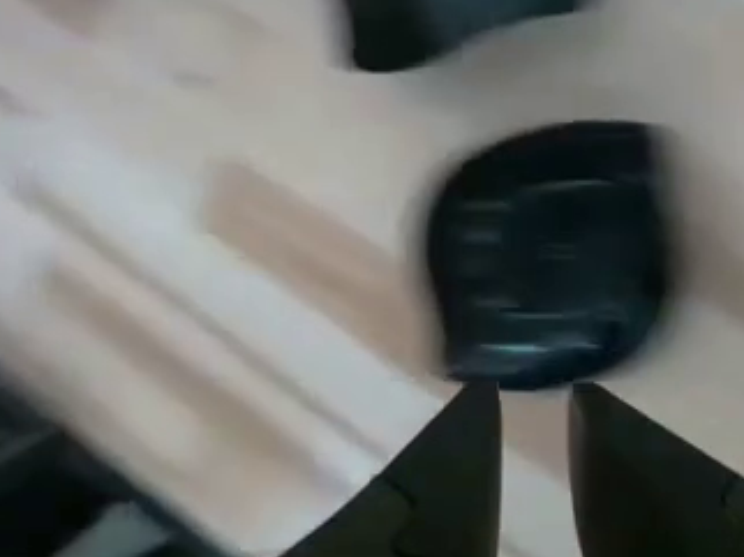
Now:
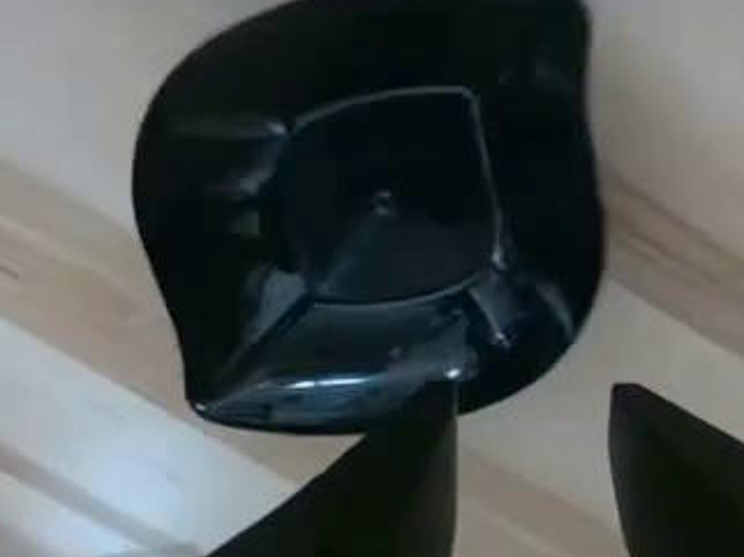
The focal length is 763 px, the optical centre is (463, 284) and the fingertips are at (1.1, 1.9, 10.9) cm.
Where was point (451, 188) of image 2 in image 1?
[590, 239]
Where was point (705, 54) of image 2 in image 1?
out of view
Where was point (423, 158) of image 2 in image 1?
[579, 222]
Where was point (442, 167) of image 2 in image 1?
[589, 227]
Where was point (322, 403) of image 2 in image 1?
[514, 362]
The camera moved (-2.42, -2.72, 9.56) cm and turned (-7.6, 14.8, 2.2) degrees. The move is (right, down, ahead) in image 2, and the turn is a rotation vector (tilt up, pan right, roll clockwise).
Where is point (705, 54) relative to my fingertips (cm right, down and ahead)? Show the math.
Match in image 1: out of view, so can't triangulate
Estimated depth ≈ 15.1 cm
Right of the camera = (x - centre x) × depth / focal length = (705 - 463) × 15.1 / 763 = 4.8 cm
Down from the camera = (y - centre y) × depth / focal length = (54 - 284) × 15.1 / 763 = -4.6 cm
From the fingertips = (right, down, depth) - fingertips = (4.8, -4.6, 15.1) - (1.1, 1.9, 10.9) = (3.7, -6.5, 4.2) cm
Between the fingers? no
